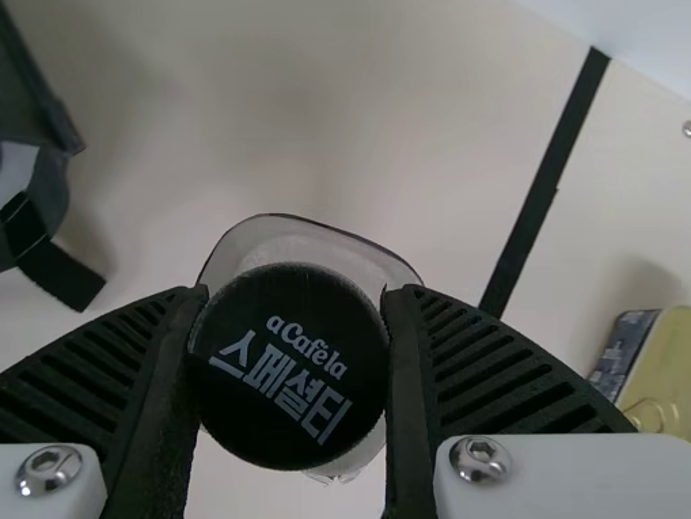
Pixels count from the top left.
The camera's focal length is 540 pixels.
Looking through the camera, the tin located at (676, 374) is about 33.2 cm away.
Between the surface at (159, 358) and the surface at (117, 512), the more distant from the lens is the surface at (159, 358).
The estimated distance from the surface at (580, 234) to the tin located at (676, 374) is 11.1 cm.
The surface at (156, 74) appears at a camera distance of 35.8 cm.
The extra depth of the surface at (555, 258) over the surface at (466, 383) is 29.6 cm.
Out of the surface at (580, 234) and the surface at (501, 348), closest to the camera is the surface at (501, 348).
Measured in 3D, the distance from the surface at (159, 358) to the surface at (555, 258) is 34.2 cm.
